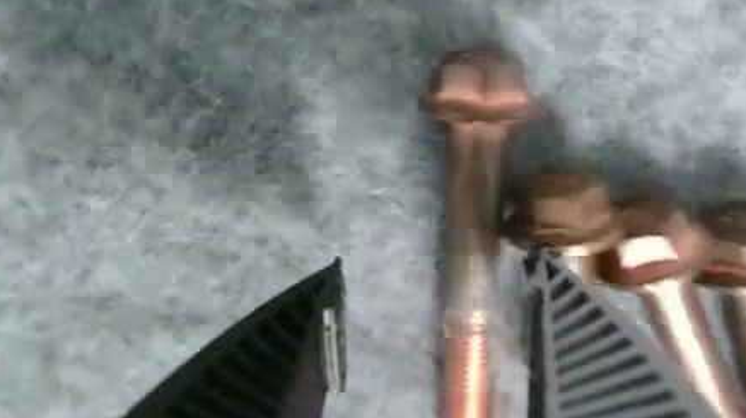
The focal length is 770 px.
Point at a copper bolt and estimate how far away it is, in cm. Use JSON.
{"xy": [567, 215], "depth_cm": 13.2}
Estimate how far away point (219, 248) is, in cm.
13.8
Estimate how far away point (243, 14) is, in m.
0.13
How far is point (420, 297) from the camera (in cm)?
14.5
